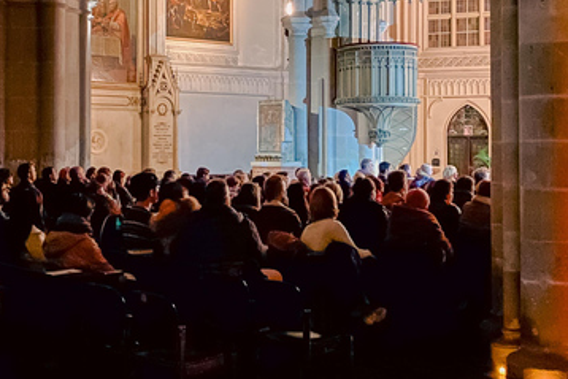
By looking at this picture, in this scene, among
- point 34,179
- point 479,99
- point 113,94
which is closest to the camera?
point 34,179

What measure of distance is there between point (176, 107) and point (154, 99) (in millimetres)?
648

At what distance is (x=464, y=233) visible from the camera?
8.21m

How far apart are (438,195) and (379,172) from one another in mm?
6206

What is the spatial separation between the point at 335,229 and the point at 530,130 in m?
1.49

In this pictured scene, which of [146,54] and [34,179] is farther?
[146,54]

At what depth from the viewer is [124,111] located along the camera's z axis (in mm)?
19562

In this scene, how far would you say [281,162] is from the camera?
20.0 meters

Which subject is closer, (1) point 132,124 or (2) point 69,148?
(2) point 69,148

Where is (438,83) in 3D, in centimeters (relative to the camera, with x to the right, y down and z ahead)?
(405, -282, 2505)

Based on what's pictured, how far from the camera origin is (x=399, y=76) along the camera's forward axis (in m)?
18.6

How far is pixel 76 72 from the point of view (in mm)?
11983

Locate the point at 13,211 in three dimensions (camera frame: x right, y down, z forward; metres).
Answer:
(-1.89, 0.16, 6.48)

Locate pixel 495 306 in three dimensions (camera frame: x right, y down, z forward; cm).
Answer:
(161, 89, 748)

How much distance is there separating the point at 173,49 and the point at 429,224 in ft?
48.0

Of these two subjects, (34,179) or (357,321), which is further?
(34,179)

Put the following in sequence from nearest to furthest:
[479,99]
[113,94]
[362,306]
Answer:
[362,306] < [113,94] < [479,99]

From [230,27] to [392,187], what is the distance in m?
13.3

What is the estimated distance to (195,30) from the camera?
21.8 m

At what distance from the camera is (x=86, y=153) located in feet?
41.4

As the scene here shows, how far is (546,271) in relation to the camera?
6467 mm

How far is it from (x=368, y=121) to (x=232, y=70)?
4483mm

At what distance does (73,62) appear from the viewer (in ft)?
38.8
